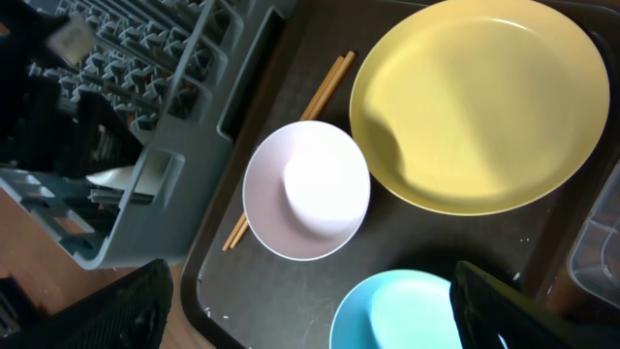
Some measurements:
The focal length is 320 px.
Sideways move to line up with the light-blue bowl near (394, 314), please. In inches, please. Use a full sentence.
With respect to the gripper tips, the lateral displacement of the light-blue bowl near (394, 314) is 2.9 in to the right.
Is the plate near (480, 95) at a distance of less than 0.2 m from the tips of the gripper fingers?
No
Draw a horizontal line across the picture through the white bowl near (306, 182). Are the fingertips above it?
No.
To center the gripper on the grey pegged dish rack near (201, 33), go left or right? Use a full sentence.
In the photo, the grey pegged dish rack near (201, 33) is found to the left of the gripper.
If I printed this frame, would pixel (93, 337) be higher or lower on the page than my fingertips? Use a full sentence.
In the frame, pixel (93, 337) appears lower than the fingertips.
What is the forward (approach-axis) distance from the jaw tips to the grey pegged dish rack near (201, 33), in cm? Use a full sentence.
Moving straight along its axis, the tool tip reaches the level of the grey pegged dish rack near (201, 33) after 23.8 cm.
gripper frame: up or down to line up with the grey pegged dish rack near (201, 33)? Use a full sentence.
In the end effector's frame, the vertical direction toward the grey pegged dish rack near (201, 33) is up.
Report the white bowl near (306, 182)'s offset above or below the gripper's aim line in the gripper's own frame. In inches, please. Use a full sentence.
The up/down move of the end effector in its own frame that lines it up with the white bowl near (306, 182) is 2.7 in down.
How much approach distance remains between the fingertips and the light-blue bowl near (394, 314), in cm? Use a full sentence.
The gripper's remaining advance to be level with the light-blue bowl near (394, 314) is 11.9 cm.
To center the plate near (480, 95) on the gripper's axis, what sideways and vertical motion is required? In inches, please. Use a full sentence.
In the gripper's frame, pointing the fingers straight at the plate near (480, 95) calls for a shift of 5.7 in to the right and 0.8 in up.
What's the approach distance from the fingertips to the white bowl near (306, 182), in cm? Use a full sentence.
Ignoring sideways offset, the white bowl near (306, 182) is ahead of the fingertips along the approach axis by 21.4 cm.
